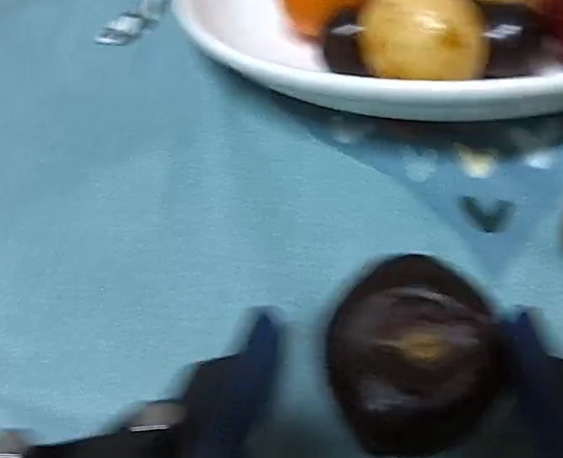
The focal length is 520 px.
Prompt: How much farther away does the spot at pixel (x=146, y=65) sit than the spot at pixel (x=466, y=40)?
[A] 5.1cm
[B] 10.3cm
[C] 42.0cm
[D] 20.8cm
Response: B

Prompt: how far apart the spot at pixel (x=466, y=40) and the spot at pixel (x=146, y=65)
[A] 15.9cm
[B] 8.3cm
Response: A

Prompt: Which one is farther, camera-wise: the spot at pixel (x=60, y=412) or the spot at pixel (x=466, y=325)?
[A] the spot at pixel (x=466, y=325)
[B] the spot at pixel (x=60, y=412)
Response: B

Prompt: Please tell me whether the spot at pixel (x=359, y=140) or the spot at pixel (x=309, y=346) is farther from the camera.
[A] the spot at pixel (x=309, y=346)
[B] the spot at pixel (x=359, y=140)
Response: B

